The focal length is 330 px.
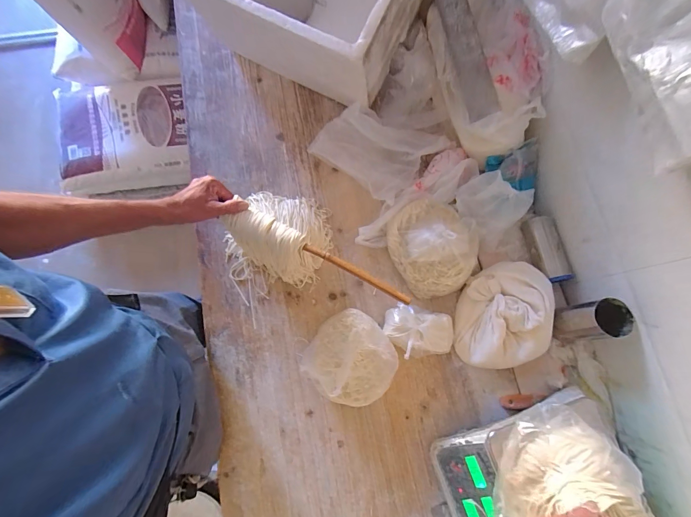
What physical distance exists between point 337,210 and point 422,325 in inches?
12.91

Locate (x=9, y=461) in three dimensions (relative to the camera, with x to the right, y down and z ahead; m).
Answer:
(-0.199, 0.121, 0.195)

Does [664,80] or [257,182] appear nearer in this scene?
[664,80]

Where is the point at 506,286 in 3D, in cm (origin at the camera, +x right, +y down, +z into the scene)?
(33.3, 5.8, 68.2)

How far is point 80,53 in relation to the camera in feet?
4.458

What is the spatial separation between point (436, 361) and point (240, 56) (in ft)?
3.026

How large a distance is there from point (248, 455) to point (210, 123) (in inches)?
30.58

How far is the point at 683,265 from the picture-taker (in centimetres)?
51.6

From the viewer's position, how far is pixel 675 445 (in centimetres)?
58.6

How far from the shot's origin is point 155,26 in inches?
54.12

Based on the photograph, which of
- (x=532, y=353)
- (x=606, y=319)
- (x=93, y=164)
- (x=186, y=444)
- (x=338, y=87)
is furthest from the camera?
(x=93, y=164)

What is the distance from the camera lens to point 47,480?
0.213 meters

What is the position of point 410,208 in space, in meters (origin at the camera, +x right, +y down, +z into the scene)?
(0.147, -0.113, 0.745)

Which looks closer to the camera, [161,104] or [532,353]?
[532,353]

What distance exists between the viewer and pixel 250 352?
2.339ft

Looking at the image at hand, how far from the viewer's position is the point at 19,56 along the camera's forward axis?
5.416ft

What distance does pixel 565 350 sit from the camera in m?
0.724

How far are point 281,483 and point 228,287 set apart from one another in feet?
1.356

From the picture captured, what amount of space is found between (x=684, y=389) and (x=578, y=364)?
6.80 inches

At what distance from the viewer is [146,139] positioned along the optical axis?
4.342 ft

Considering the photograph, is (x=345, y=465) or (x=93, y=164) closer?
(x=345, y=465)

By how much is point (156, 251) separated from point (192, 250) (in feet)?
0.496

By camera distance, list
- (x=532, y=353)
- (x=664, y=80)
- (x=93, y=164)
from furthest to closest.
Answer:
(x=93, y=164) → (x=532, y=353) → (x=664, y=80)
